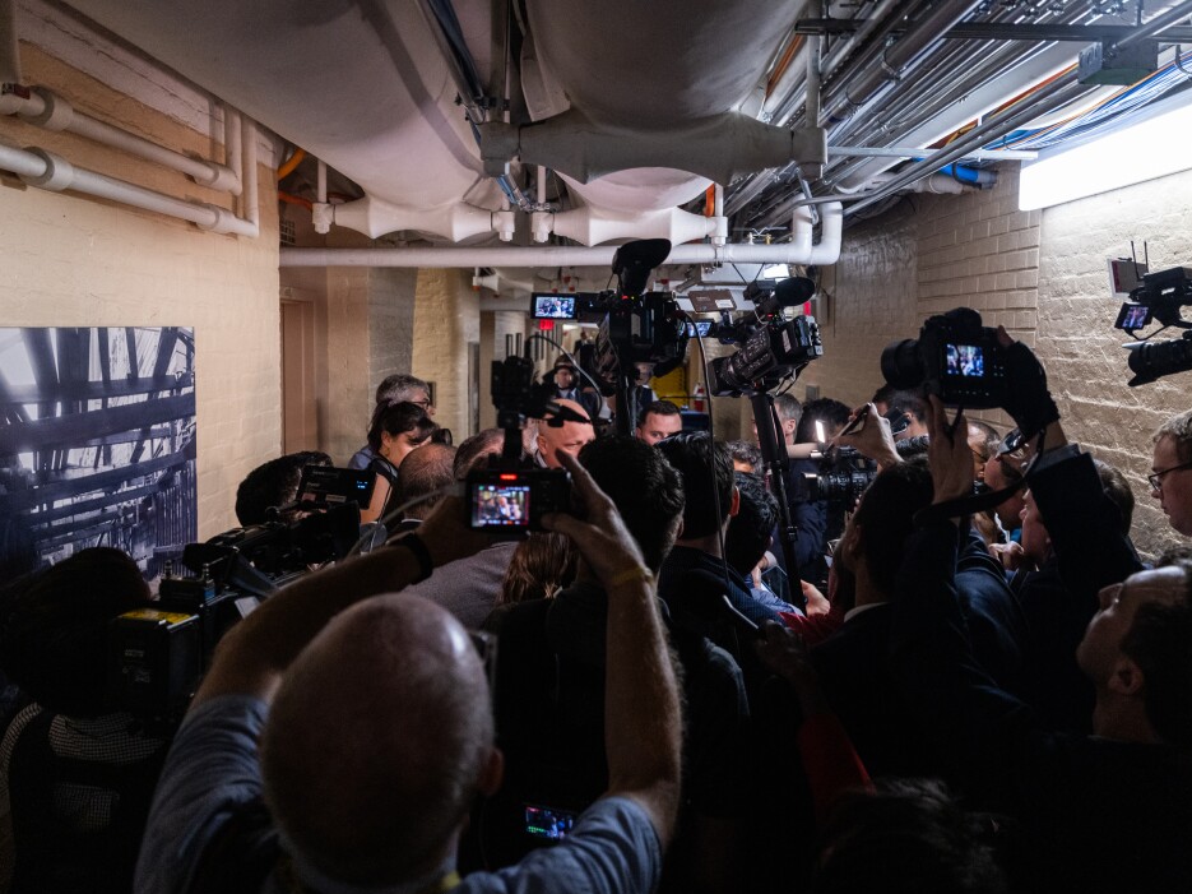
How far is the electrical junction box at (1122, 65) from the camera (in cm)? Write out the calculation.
Endpoints: (1077, 65), (1157, 61)
Actual span ≈ 21.6 cm
Span in the image = √((1157 - 1077)² + (65 - 61)²) = 80 px
Focal length ≈ 810 px
Distance from the camera = focal length · actual span / span in the image = 810 · 21.6 / 80 = 218.7 cm
